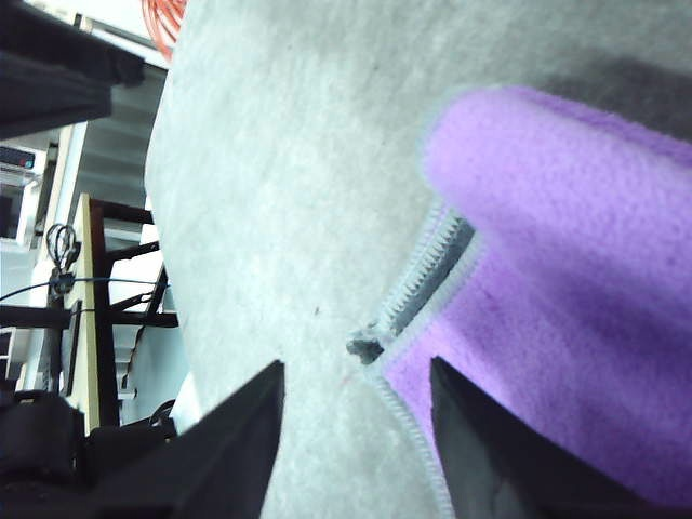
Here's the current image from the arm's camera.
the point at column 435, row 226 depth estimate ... 157 millimetres
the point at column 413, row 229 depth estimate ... 189 millimetres
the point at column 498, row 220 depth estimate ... 128 millimetres
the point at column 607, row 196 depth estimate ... 103 millimetres
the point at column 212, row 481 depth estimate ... 76 millimetres
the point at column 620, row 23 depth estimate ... 132 millimetres
